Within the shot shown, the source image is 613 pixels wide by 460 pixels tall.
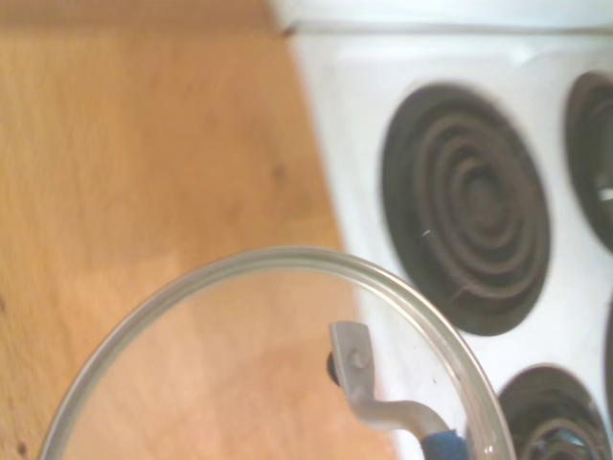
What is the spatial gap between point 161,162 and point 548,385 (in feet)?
1.097

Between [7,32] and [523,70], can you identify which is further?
[523,70]

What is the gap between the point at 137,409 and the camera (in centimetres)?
24.4

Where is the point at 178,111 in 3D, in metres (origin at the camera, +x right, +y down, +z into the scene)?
(-0.066, -0.059, 0.279)

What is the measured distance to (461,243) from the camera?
0.402 m

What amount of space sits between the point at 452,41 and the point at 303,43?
151 mm

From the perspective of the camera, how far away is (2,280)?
221mm

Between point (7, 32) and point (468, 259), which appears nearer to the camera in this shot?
point (7, 32)

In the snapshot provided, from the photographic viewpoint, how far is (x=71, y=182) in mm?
243

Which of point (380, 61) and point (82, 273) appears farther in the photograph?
point (380, 61)

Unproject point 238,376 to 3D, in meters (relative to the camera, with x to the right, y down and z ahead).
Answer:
(-0.036, 0.068, 0.272)

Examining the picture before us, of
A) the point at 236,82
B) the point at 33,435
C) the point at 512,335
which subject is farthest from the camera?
the point at 512,335

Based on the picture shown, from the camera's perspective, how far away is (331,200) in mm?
331

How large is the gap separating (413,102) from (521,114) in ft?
0.425

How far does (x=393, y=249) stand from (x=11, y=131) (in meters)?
0.220

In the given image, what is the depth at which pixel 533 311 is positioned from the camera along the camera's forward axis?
44.2 cm

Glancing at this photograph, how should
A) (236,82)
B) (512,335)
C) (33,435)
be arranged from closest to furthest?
(33,435)
(236,82)
(512,335)

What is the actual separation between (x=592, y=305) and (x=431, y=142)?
0.716 feet

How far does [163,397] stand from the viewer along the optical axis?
25.0 cm

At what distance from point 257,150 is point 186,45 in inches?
2.44

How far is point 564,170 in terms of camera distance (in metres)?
0.502

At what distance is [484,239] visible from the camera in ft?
1.374

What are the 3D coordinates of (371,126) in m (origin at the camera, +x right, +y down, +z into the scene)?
(0.037, -0.069, 0.371)
